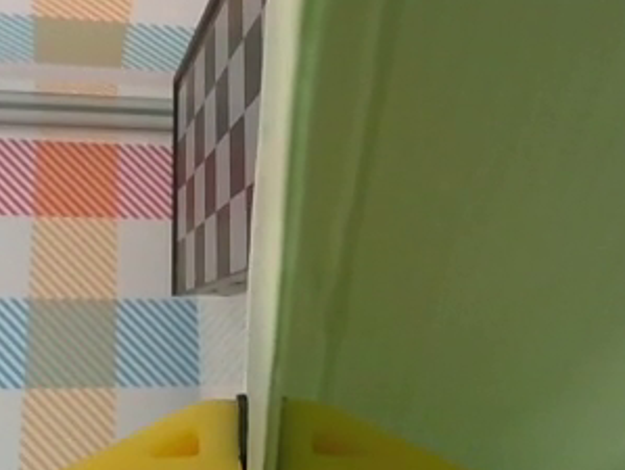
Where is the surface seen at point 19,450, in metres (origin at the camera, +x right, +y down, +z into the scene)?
(-0.271, 0.198, 0.764)

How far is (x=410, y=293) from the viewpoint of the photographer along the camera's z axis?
0.104 meters

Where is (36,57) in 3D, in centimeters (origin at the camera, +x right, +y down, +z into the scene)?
(-27.2, -17.4, 77.7)

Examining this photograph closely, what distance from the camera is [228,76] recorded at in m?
0.456

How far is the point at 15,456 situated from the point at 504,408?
723mm

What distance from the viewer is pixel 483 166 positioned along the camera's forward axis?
91 millimetres

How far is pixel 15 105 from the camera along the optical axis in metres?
0.838

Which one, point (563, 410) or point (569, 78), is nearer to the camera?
point (569, 78)

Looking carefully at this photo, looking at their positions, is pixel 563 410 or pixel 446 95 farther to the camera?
pixel 563 410

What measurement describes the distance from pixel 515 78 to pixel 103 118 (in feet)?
2.714

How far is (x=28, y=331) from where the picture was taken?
79.9 centimetres

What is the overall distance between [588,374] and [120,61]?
2.414ft

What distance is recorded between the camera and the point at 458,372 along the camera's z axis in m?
0.120

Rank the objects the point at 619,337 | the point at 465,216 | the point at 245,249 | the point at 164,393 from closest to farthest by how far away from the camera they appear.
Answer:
the point at 465,216, the point at 619,337, the point at 245,249, the point at 164,393

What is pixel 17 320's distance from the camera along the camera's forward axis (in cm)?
79.9

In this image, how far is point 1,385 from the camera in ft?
2.548

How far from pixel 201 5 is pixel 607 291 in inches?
25.74

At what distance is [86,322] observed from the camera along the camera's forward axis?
81.8 centimetres

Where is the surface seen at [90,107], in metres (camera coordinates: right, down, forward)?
(-0.238, -0.137, 0.860)

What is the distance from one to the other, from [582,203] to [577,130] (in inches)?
0.47

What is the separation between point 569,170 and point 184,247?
1.695 ft

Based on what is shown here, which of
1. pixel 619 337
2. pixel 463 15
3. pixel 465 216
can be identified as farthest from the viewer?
pixel 619 337
